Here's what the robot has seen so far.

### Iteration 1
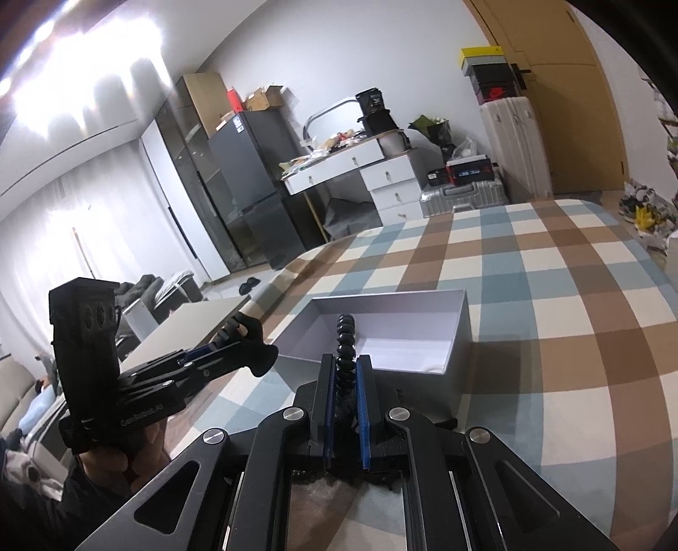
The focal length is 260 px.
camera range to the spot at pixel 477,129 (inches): 54.2
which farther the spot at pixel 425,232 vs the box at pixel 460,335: spot at pixel 425,232
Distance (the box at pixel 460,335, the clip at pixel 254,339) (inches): 6.2

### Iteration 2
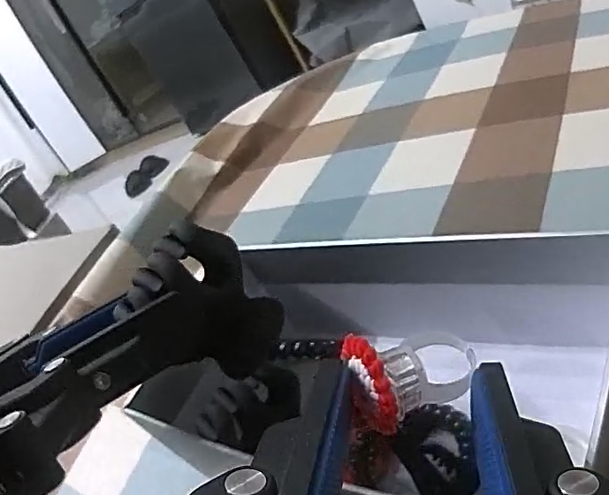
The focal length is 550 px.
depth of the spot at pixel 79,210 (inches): 103.4
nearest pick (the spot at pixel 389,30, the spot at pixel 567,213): spot at pixel 567,213
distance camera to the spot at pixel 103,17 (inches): 87.2

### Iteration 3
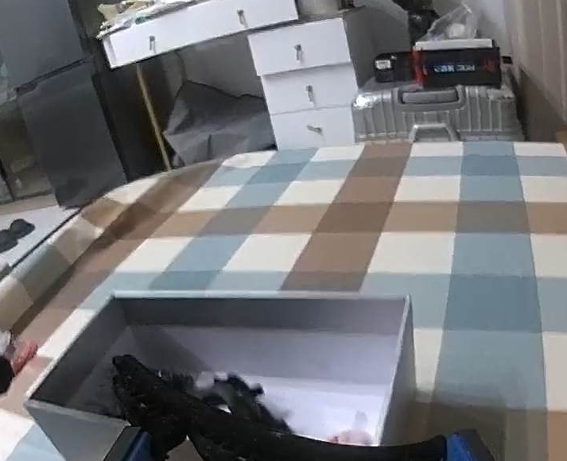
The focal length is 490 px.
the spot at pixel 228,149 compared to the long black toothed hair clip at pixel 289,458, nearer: long black toothed hair clip at pixel 289,458
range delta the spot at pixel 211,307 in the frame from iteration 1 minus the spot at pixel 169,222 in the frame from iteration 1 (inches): -86.2
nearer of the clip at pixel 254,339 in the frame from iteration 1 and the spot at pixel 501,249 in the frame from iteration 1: clip at pixel 254,339 in the frame from iteration 1
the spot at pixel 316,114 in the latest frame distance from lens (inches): 65.9
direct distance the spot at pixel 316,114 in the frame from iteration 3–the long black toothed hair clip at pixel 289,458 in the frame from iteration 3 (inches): 64.5
